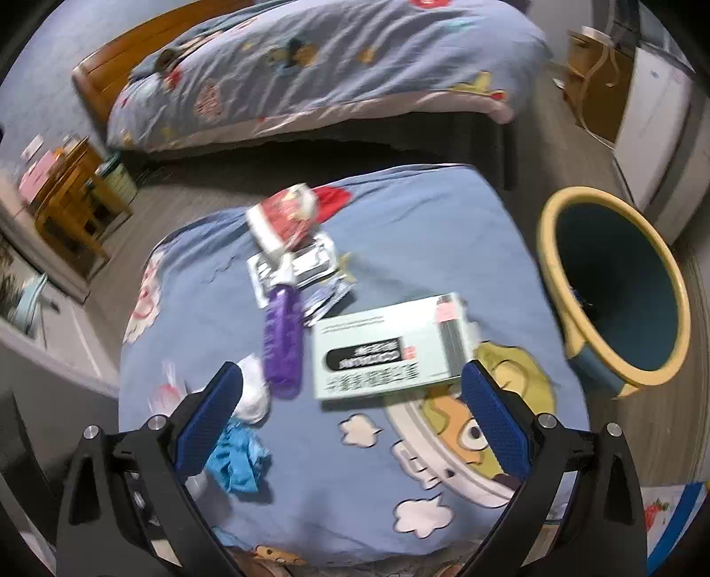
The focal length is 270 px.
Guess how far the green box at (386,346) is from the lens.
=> 213 millimetres
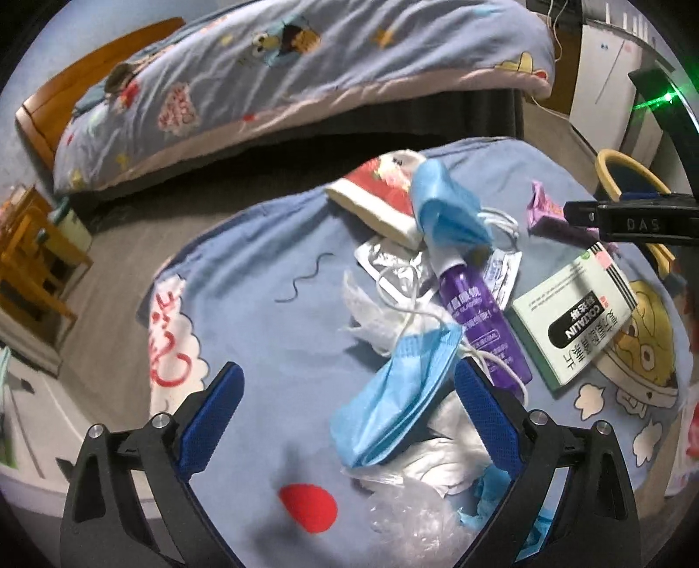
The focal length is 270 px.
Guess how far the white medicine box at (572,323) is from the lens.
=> 141 millimetres
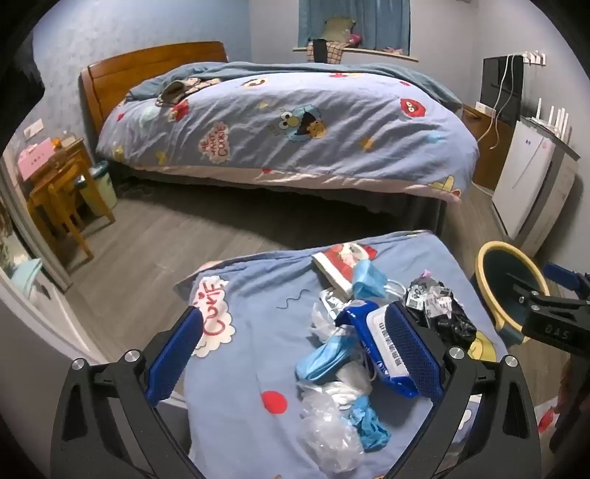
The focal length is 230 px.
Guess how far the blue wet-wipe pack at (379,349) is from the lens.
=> 227 millimetres
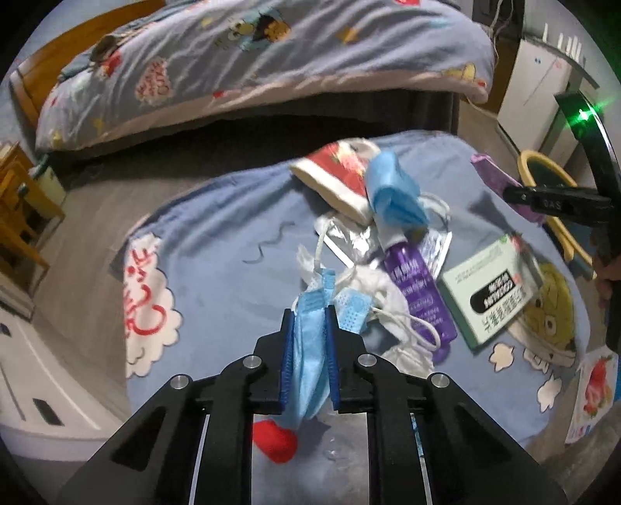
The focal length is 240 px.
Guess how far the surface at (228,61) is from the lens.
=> 387 millimetres
